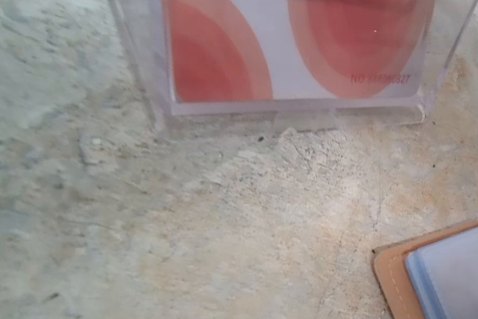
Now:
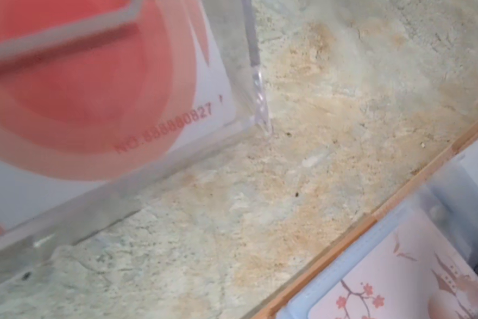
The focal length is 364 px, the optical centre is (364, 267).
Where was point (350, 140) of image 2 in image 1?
[471, 145]
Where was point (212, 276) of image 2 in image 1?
[375, 196]
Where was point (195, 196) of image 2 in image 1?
[371, 136]
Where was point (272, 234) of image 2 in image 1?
[415, 186]
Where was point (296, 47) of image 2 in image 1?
[446, 67]
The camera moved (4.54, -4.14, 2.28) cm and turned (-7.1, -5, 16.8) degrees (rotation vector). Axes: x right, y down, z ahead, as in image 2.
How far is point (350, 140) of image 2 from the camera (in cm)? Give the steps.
In image 1: (471, 145)
Lens distortion: small, but non-square pixels can throw off triangulation
Depth by eye ~ 12.3 cm
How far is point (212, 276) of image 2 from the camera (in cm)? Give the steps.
In image 1: (375, 196)
Lens distortion: small
With the camera's turn undone = (375, 196) rotated by (7.1, 5, -16.8) degrees = (379, 143)
Shift in x = 379 - 212 = 167 px
Pixels from centre = 379 - 364 = 15 px
Depth = (focal length * move right - pixels from centre * move ahead) / shift = (364 * 4.54 - 15 * 2.28) / 167 = (1652.56 - 34.2) / 167 = 1618.36 / 167 = 9.7 cm
